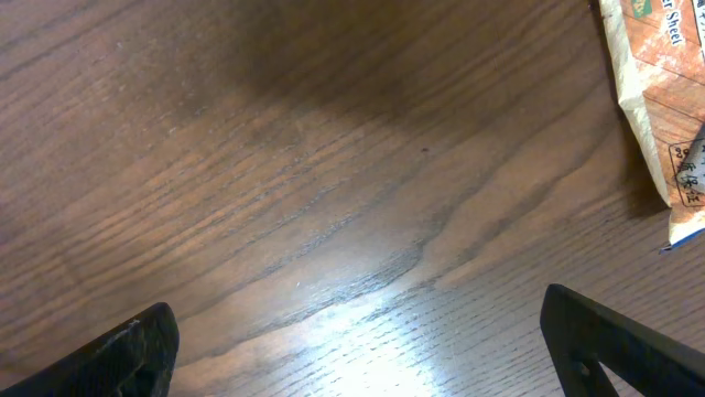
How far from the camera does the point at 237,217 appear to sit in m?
0.182

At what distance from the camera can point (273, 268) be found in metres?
0.185

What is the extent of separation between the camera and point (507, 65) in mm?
166

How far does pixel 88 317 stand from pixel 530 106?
254 mm

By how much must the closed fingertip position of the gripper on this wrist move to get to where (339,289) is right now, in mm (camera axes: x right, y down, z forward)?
(-5, 13, 90)

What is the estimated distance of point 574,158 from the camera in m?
0.171

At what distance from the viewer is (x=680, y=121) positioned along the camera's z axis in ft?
0.472

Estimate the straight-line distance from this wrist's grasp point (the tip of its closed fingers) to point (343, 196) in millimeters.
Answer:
91

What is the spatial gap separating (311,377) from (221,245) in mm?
86

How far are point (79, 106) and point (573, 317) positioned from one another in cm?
22.3

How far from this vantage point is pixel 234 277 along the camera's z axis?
0.187 meters

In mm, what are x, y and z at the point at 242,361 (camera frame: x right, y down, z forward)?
(-58, 89, 193)

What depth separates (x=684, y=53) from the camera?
0.141 metres

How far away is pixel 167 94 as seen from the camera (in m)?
0.176

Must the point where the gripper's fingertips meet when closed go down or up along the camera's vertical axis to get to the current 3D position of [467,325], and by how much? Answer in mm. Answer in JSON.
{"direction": "down", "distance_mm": 32}

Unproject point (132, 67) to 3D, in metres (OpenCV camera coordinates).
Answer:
(-0.107, -0.064, 0.175)

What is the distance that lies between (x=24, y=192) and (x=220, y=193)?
0.106 meters

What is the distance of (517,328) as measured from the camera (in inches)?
7.23

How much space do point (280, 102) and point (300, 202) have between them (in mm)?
50

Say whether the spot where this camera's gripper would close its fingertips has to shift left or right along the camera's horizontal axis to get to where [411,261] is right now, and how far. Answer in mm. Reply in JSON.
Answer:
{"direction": "right", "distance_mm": 32}

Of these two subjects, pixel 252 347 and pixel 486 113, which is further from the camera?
pixel 252 347

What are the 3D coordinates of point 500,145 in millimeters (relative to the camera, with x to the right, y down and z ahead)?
(73, -25, 171)
